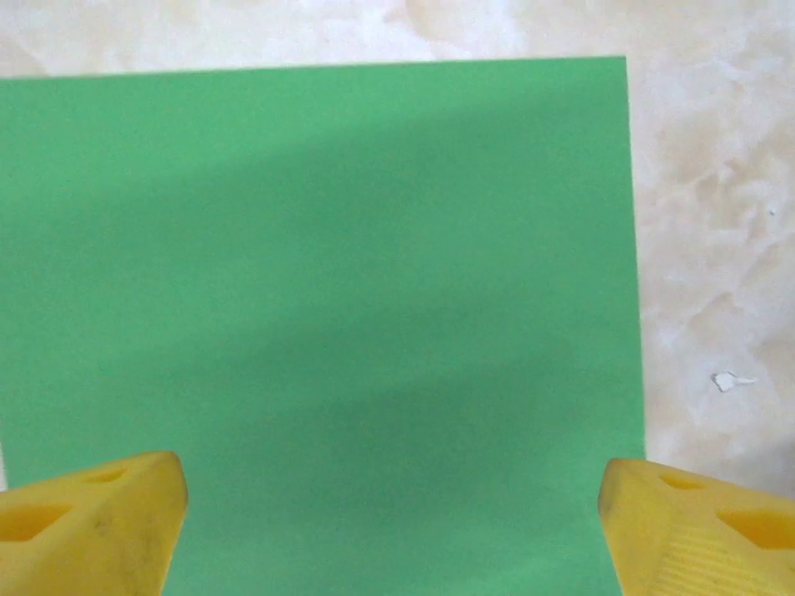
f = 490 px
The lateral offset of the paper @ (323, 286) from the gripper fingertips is 2 centimeters to the left.
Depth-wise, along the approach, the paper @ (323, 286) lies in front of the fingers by 6 centimeters.
